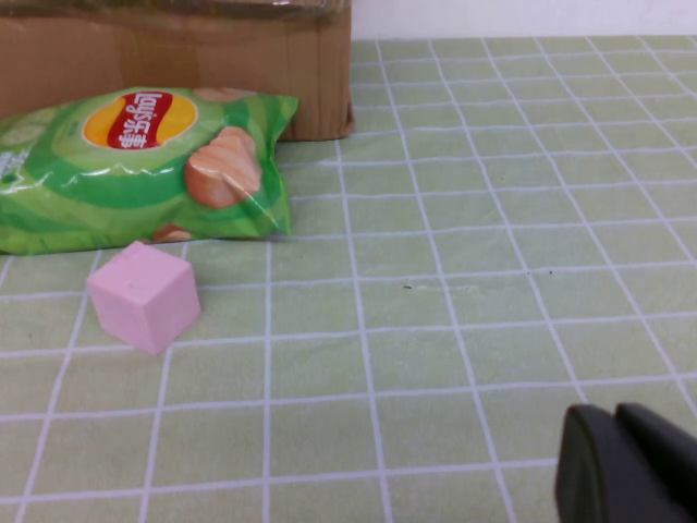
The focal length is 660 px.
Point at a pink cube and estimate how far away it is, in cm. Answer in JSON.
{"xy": [145, 298], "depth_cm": 31.2}
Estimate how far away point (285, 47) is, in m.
0.427
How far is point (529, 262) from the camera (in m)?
0.390
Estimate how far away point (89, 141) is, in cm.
37.2
